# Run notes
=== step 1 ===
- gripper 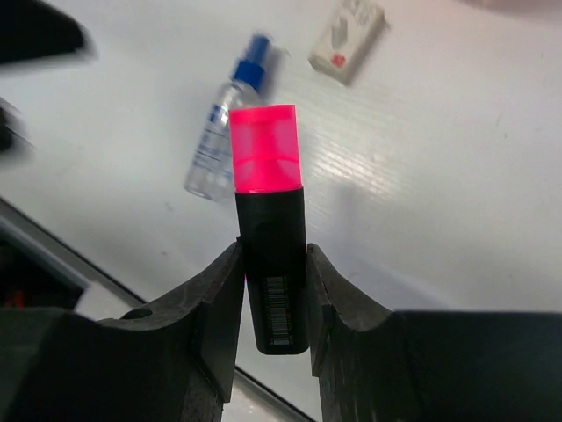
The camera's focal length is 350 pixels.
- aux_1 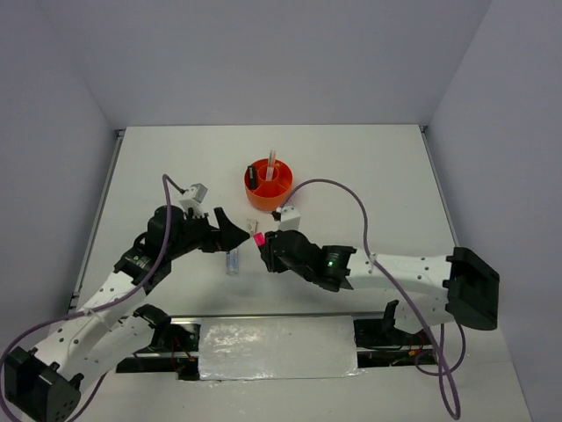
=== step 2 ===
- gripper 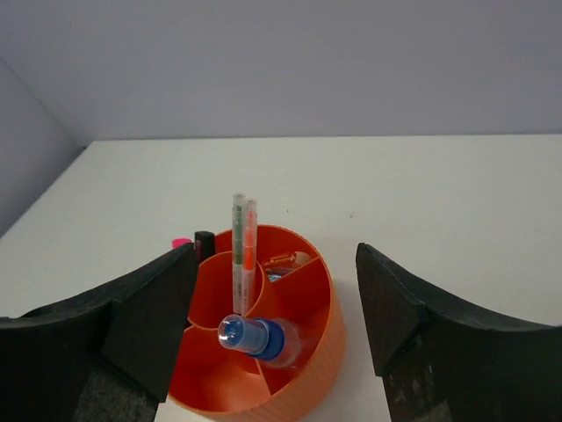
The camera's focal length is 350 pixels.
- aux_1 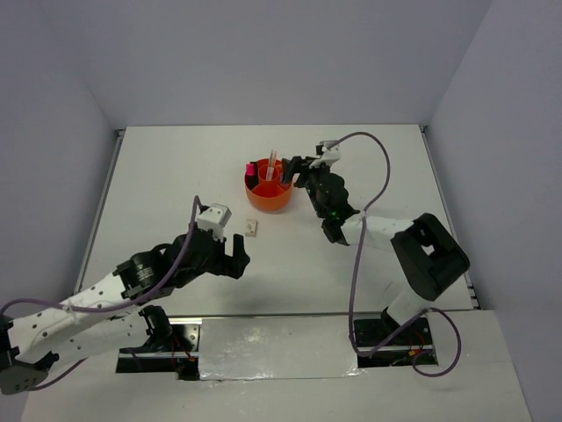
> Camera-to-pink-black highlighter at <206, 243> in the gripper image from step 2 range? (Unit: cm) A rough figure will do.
28
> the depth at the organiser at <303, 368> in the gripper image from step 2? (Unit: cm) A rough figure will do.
21
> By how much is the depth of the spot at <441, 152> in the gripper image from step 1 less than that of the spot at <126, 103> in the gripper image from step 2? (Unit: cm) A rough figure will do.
35
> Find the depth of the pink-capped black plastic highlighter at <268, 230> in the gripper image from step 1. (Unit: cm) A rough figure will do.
13
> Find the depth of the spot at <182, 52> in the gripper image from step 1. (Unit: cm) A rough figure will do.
30
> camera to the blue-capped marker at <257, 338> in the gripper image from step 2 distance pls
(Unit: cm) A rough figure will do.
19
